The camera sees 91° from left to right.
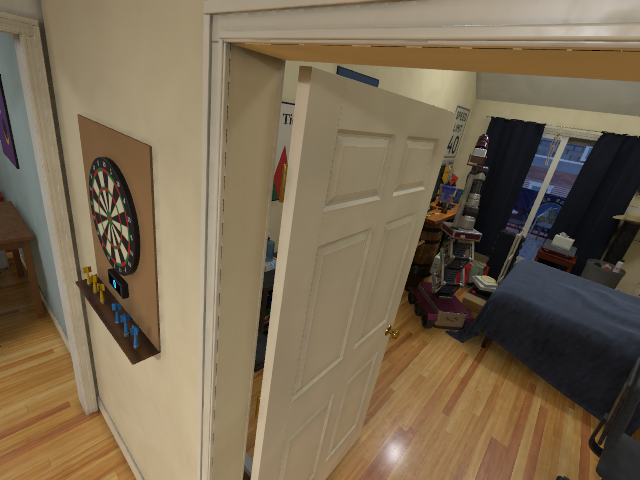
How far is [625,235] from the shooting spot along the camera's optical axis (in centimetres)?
394.3

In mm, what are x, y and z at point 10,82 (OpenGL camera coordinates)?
(-1861, 947, -1902)

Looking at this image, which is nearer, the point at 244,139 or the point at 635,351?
the point at 244,139

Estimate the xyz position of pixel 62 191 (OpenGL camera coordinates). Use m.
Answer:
(-1.182, 0.223, -1.451)

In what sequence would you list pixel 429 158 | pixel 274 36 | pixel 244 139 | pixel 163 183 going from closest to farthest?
pixel 274 36 < pixel 244 139 < pixel 163 183 < pixel 429 158

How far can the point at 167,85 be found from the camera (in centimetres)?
71.1

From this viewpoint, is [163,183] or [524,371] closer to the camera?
[163,183]

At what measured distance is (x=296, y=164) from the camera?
699 mm

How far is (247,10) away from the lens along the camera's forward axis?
48.1 centimetres

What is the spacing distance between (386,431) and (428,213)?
8.370ft

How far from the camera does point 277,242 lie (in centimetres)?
271.5

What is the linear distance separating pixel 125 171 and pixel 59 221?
33.25 inches

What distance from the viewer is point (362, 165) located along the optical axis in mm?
902

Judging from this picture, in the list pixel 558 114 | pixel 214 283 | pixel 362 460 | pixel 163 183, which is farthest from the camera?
pixel 558 114

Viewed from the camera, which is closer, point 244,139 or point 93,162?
point 244,139

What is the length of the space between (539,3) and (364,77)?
2.781m

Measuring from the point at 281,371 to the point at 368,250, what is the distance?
1.634 ft

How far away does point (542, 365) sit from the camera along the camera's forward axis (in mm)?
2810

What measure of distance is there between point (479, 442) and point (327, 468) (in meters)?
1.172

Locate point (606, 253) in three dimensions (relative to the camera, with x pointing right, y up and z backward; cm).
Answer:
(374.8, -17.7, -413.7)

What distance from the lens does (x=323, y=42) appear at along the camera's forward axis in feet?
1.351

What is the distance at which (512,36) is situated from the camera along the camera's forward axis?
0.916ft

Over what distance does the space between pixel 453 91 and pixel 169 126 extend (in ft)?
14.703
